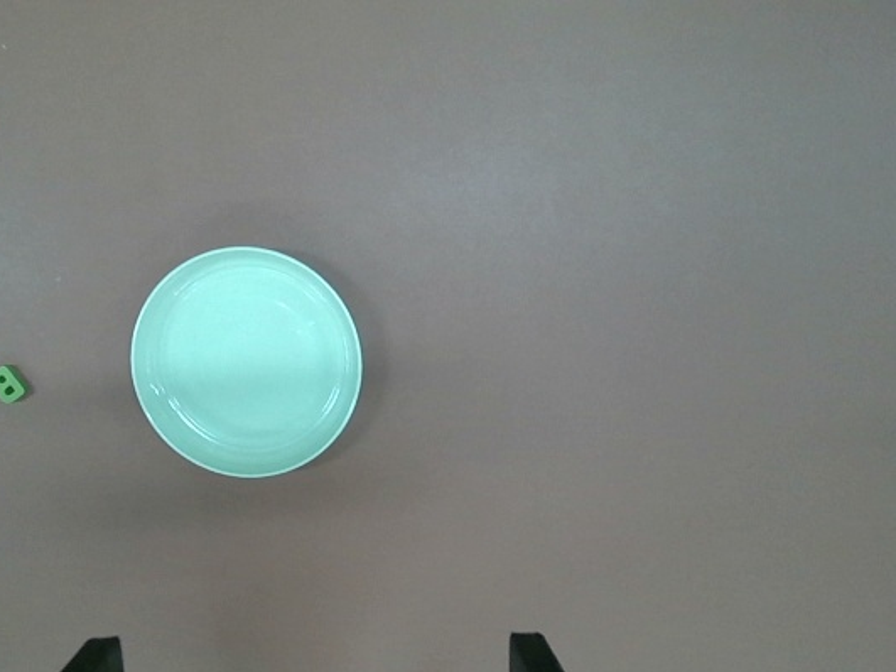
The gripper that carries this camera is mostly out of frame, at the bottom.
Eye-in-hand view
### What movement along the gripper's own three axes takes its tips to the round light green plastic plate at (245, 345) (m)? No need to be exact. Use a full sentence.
Along the gripper's own axes, the round light green plastic plate is offset from the fingertips by 0.09 meters to the left, 0.07 meters up and 0.42 meters forward.

